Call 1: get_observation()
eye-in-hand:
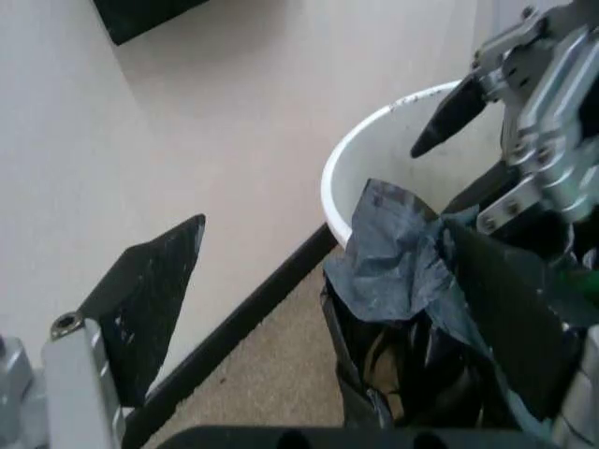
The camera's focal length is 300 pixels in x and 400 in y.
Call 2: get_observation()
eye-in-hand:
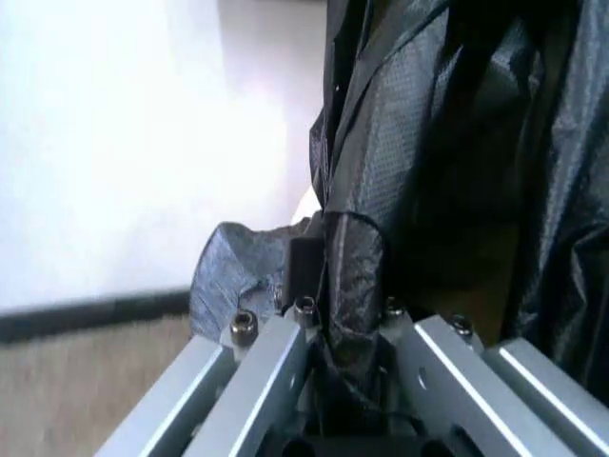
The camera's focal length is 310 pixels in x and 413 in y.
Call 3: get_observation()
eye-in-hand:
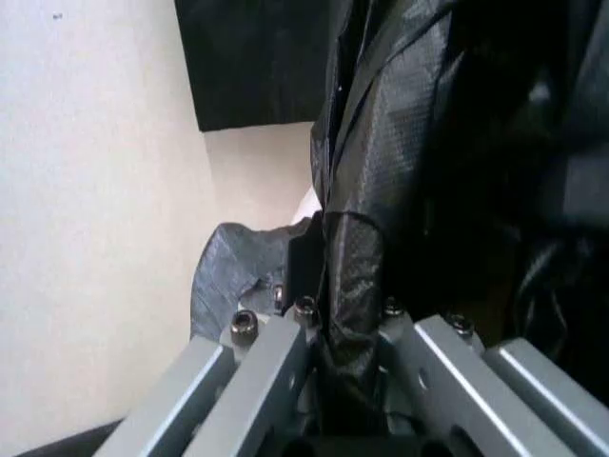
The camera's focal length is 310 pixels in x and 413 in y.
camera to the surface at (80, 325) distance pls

41.9 cm.

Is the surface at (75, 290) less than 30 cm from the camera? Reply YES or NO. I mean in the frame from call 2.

NO.

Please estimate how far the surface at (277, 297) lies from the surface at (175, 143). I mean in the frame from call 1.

29.8 cm.

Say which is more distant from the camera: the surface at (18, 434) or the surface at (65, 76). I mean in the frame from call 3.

The surface at (18, 434).

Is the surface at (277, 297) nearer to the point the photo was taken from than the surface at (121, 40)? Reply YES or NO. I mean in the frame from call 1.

NO.

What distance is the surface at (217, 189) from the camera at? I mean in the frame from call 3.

39.4 cm.

